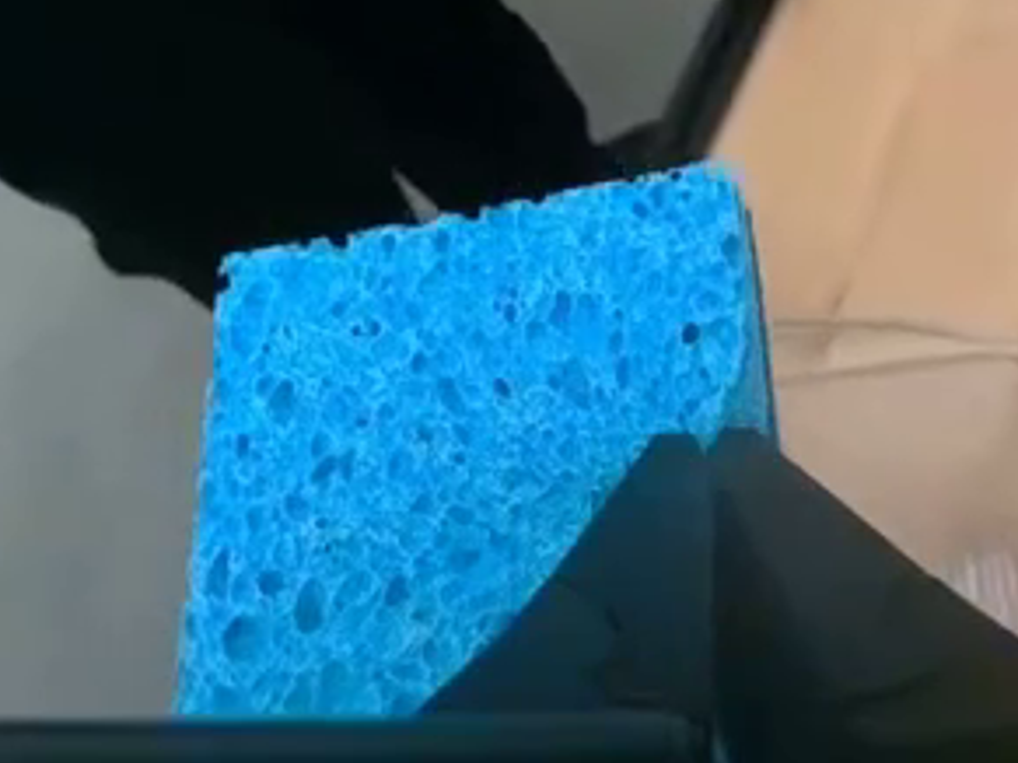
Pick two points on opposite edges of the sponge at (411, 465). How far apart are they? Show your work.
Real span ≈ 6.1 cm
Edge pixels: (200, 508), (763, 396)
Span in the image = sqrt((763 - 200)^2 + (508 - 396)^2) = 574 px
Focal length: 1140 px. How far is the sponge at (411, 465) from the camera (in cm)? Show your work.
Depth = focal length * real span / span in the image = 1140 * 6.1 / 574 = 12.1 cm
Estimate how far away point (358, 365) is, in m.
0.125
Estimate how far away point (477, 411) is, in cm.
12.0
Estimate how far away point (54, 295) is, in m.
1.699
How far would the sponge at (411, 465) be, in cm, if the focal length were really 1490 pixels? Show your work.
Depth = focal length * real span / span in the image = 1490 * 6.1 / 574 = 15.8 cm
